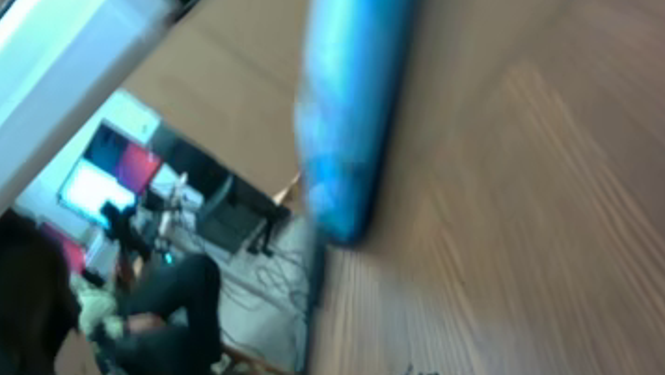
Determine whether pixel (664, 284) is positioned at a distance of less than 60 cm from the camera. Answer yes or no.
Yes

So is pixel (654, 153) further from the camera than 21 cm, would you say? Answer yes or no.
Yes

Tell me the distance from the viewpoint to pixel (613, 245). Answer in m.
That's 0.483 m.

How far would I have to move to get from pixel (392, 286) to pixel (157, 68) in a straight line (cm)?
The distance is about 49.9 cm.

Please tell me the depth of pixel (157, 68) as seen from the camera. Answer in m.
0.918 m from the camera.

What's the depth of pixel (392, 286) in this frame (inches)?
27.8 in from the camera.

